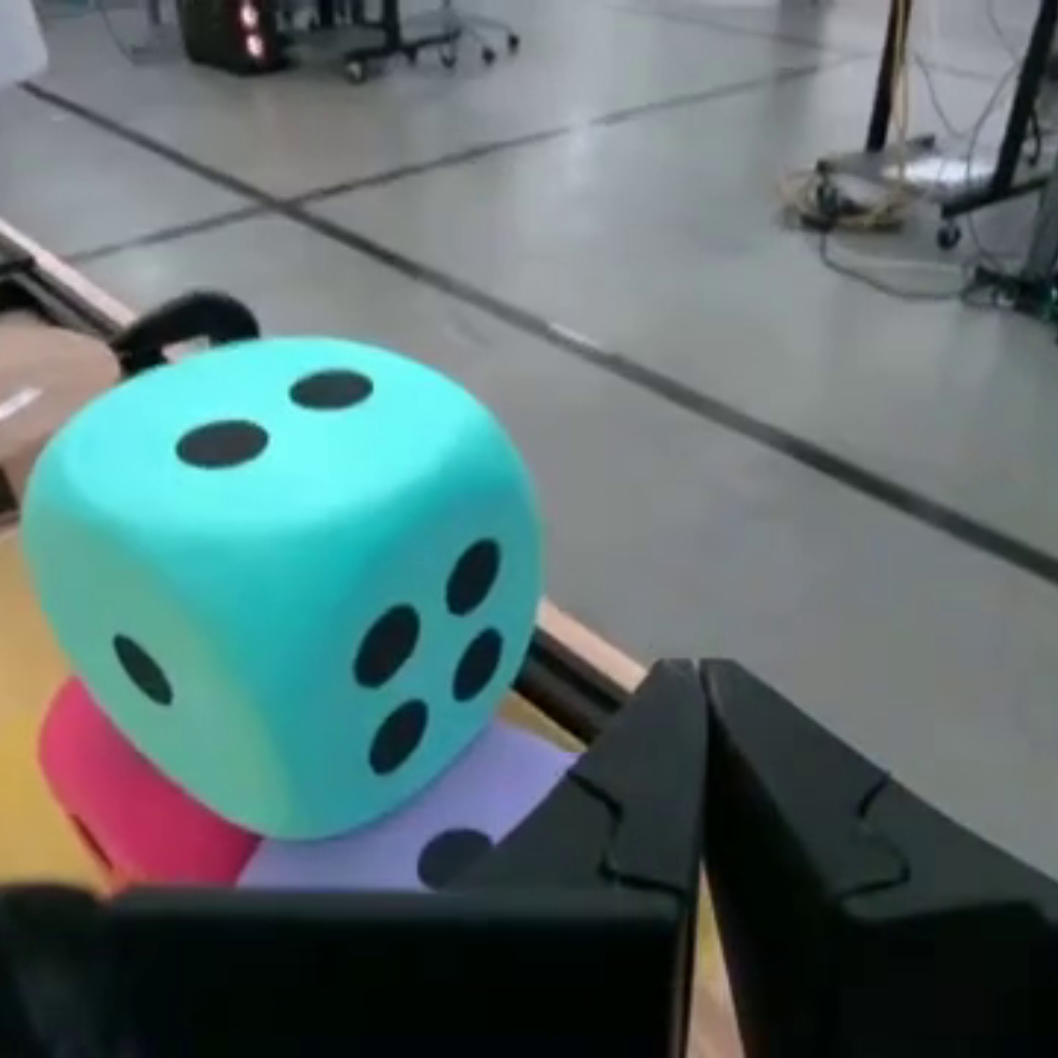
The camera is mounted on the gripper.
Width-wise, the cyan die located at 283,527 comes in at 103 millimetres.
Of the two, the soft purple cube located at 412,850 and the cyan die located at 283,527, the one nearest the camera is the cyan die.
